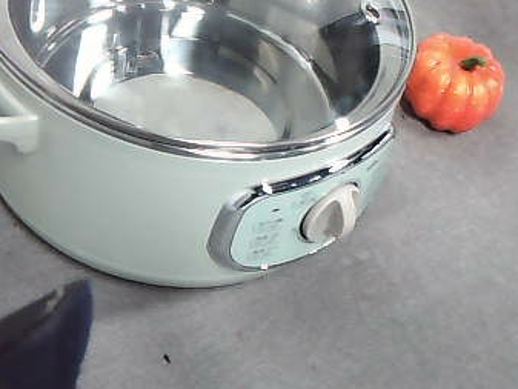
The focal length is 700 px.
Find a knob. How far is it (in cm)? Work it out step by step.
Pixel: (329, 219)
Edges: (306, 238), (357, 198)
Apparent size = √((357 − 306)² + (238 − 198)²) = 65 px
Physical size ≈ 3.5 cm
Distance = focal length × physical size / apparent size = 700 × 3.5 / 65 = 37.7 cm
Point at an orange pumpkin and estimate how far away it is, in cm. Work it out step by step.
Pixel: (457, 79)
Edges: (442, 129), (469, 39)
Apparent size = √((469 − 442)² + (129 − 39)²) = 94 px
Physical size ≈ 7.9 cm
Distance = focal length × physical size / apparent size = 700 × 7.9 / 94 = 58.8 cm
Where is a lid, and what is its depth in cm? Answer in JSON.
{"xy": [183, 9], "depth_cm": 48.7}
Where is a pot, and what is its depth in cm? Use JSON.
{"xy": [186, 49], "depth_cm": 51.0}
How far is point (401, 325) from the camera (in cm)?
44.5
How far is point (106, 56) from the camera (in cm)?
47.7
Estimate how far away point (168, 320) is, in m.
0.405
